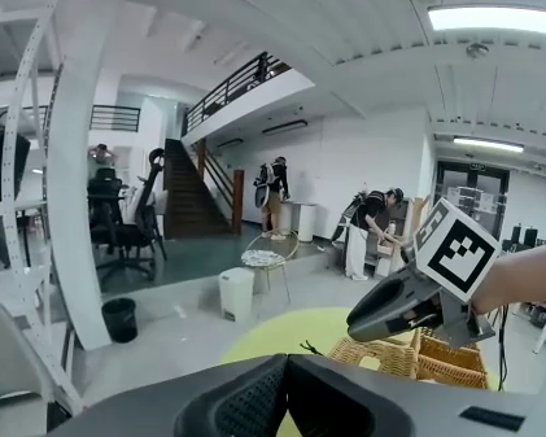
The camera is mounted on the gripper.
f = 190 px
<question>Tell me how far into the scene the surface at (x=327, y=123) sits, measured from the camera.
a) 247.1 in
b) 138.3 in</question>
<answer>b</answer>
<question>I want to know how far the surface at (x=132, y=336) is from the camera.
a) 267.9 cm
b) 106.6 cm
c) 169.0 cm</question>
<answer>b</answer>
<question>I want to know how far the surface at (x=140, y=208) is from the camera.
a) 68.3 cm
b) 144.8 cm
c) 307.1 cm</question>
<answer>b</answer>
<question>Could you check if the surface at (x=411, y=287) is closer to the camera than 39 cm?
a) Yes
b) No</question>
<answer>a</answer>
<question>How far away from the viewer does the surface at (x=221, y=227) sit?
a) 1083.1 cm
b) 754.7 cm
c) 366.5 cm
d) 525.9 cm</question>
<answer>c</answer>
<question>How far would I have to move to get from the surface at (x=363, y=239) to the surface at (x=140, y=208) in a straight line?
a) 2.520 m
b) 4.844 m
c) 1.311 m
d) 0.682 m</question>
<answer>a</answer>
